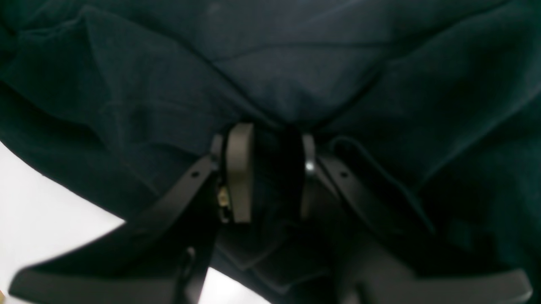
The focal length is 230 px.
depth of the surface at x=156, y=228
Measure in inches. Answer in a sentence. The surface at x=156, y=228 sits 2.3 inches from the camera.
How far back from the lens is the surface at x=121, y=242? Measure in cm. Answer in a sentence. Looking through the camera, the surface at x=121, y=242 is about 5.4 centimetres away.
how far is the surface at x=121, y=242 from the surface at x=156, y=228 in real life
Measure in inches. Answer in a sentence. As the crow flies, the surface at x=156, y=228 to the surface at x=121, y=242 is 0.3 inches.
